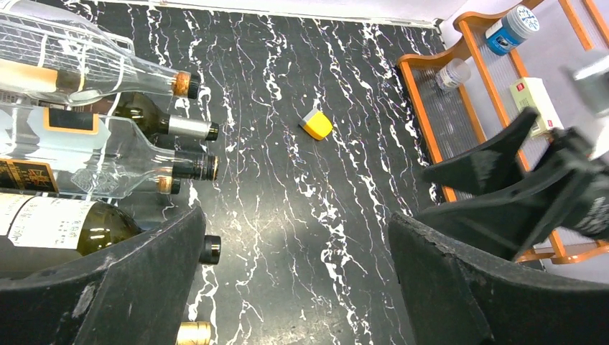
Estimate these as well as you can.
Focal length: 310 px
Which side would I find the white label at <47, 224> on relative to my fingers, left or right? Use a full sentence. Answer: The white label at <47, 224> is positioned to the gripper's left.
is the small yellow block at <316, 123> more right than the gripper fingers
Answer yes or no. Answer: Yes.
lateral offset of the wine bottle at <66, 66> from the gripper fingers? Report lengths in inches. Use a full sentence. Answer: The left-right offset of the wine bottle at <66, 66> with respect to the end effector is 10.0 inches left.
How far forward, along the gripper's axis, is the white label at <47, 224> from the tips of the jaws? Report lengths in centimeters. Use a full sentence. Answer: The forward distance from the fingertips along the approach axis to the white label at <47, 224> is 4.4 centimeters.
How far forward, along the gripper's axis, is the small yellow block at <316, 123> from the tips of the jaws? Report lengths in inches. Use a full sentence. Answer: Depth-wise, along the approach, the small yellow block at <316, 123> lies in front of the fingers by 14.0 inches.
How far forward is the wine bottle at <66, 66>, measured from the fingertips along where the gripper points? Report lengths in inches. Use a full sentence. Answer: Ignoring sideways offset, the wine bottle at <66, 66> is ahead of the fingertips along the approach axis by 8.9 inches.
